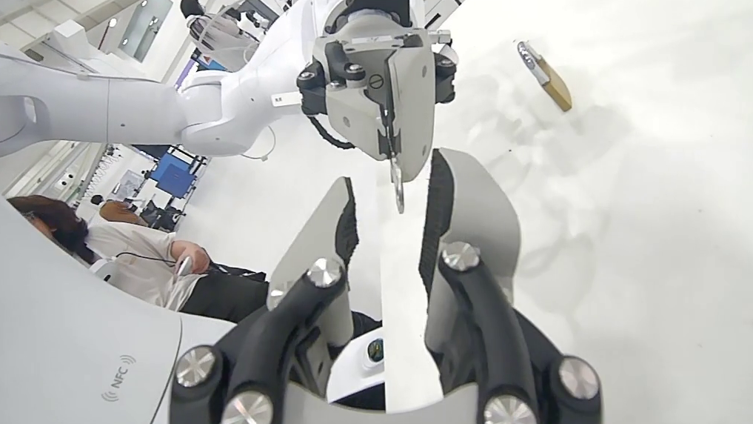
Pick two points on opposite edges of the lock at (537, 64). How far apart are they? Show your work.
Physical size ≈ 6.9 cm
Opposite edges: (520, 41), (570, 108)
Size in pixels = √((570 - 520)² + (108 - 41)²) = 84 px
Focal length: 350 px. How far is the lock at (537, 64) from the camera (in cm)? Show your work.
Distance = focal length · physical size / size in pixels = 350 · 6.9 / 84 = 28.8 cm
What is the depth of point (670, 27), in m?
0.256
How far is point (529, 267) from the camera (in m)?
0.251
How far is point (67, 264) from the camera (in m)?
0.315
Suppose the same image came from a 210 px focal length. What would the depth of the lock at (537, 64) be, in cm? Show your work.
Distance = focal length · physical size / size in pixels = 210 · 6.9 / 84 = 17.2 cm
